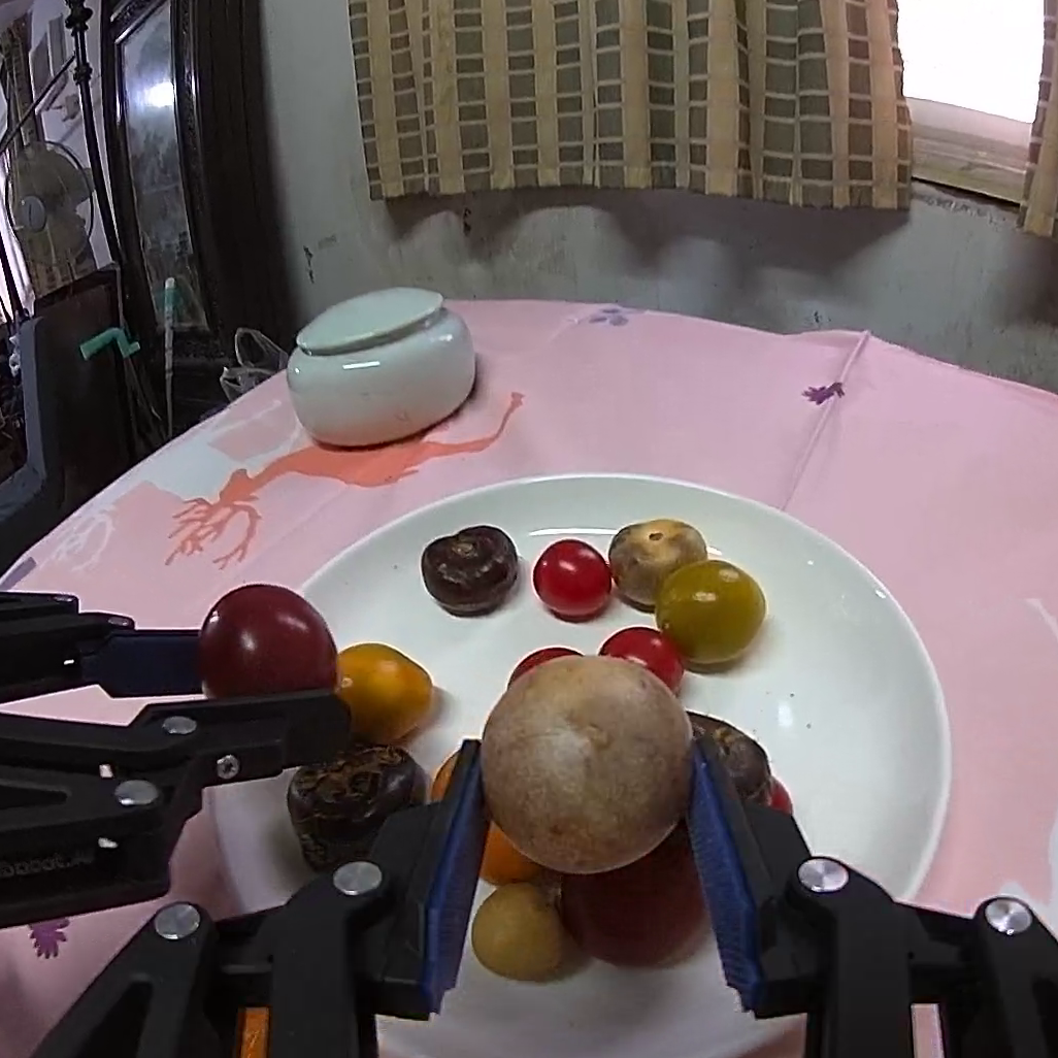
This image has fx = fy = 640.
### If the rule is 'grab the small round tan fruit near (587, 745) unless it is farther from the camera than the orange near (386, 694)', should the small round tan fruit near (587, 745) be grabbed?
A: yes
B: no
A

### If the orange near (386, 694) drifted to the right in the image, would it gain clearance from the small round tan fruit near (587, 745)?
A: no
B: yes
A

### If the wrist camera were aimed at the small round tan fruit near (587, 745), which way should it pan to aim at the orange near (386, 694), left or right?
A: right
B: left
B

